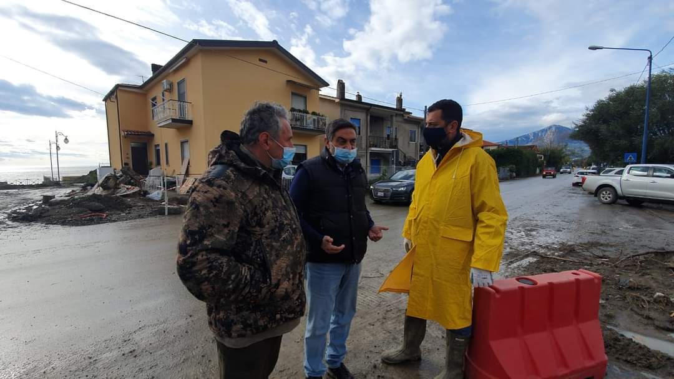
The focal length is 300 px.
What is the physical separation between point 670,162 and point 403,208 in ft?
67.9

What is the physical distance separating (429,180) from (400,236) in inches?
174

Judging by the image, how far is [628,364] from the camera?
239 cm

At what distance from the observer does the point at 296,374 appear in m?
2.30

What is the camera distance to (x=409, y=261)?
7.55 feet

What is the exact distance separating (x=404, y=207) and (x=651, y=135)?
65.7 feet

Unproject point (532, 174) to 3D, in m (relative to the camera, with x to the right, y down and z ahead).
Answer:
(31.04, -2.38, 48.09)

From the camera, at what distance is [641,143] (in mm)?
19484

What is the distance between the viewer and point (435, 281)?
2.09m

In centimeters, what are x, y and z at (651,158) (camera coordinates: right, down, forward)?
(2077, -202, 2000)

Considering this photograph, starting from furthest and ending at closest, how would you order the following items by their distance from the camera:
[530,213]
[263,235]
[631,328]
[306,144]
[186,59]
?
[306,144] → [186,59] → [530,213] → [631,328] → [263,235]

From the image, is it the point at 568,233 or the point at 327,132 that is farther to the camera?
the point at 568,233

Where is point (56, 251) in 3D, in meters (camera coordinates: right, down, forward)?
(-5.22, 1.16, 5.64)

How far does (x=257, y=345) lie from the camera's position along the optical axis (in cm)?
145

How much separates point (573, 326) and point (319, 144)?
59.0 feet

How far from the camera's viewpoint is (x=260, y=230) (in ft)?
4.58

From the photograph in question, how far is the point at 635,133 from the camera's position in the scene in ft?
68.0

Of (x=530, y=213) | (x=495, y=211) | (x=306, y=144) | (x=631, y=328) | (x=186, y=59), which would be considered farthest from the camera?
(x=306, y=144)

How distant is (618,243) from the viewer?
619cm

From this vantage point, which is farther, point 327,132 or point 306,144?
point 306,144

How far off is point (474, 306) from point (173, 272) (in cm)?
410

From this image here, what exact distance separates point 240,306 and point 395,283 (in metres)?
1.30

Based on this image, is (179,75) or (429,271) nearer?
(429,271)
